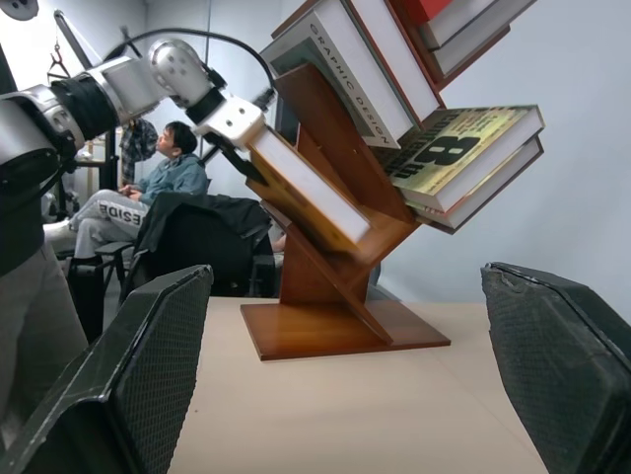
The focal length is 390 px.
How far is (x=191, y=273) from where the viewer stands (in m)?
0.09

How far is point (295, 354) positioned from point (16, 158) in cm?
35.6

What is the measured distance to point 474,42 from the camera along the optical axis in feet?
1.43

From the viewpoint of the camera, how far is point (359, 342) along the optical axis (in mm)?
539

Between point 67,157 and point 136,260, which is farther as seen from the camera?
point 136,260

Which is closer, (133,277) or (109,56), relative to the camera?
(109,56)

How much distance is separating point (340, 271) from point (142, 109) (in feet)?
1.03

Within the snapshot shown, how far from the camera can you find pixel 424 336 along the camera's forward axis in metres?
0.58

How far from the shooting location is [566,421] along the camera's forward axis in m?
0.07

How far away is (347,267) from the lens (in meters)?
0.54

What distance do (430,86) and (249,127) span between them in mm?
190

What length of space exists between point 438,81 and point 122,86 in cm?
33.5

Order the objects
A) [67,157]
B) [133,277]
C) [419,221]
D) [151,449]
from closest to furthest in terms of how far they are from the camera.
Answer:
[151,449]
[67,157]
[419,221]
[133,277]

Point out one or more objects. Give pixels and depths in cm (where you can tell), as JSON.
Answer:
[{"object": "person", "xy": [137, 198]}, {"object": "wooden bookshelf", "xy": [335, 295]}, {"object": "book", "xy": [311, 187], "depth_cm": 43.8}]

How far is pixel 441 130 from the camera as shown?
50.4 centimetres

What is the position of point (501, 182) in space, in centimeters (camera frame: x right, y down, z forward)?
(21.6, -6.1, 43.8)

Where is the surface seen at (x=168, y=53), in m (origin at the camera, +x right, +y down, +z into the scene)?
(-0.137, -0.176, 0.372)

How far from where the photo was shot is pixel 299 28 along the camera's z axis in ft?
1.18
